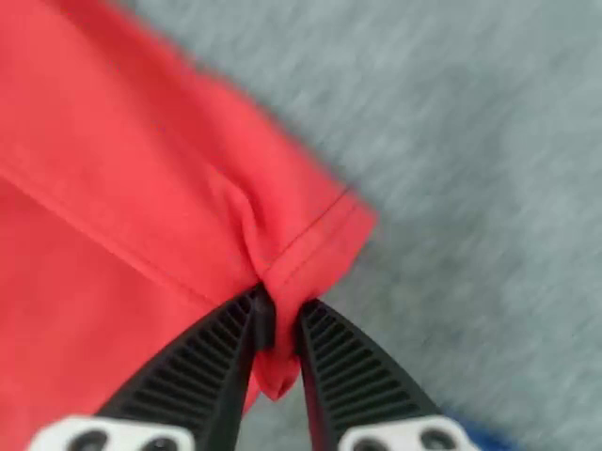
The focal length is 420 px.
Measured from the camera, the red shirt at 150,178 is 0.157 meters away.
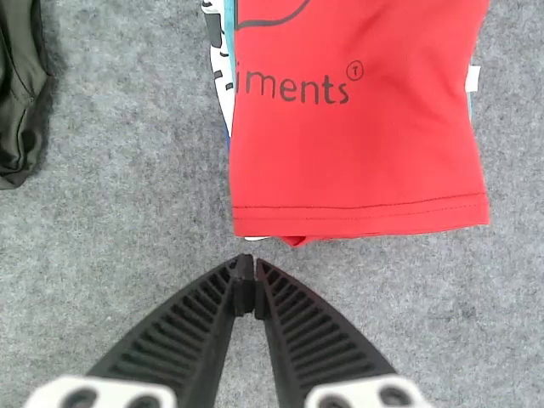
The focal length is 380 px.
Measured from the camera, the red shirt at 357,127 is 0.223 meters away.
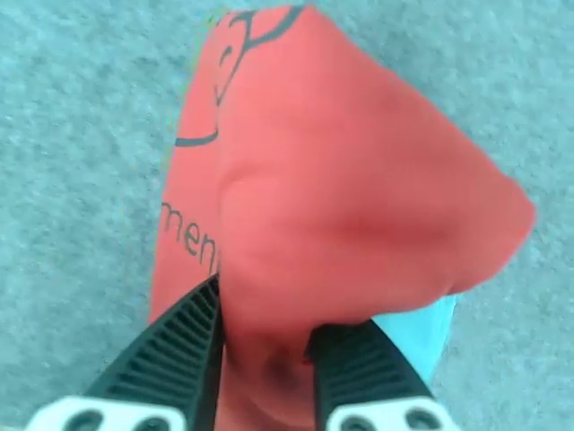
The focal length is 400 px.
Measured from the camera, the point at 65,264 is 0.259 meters away.
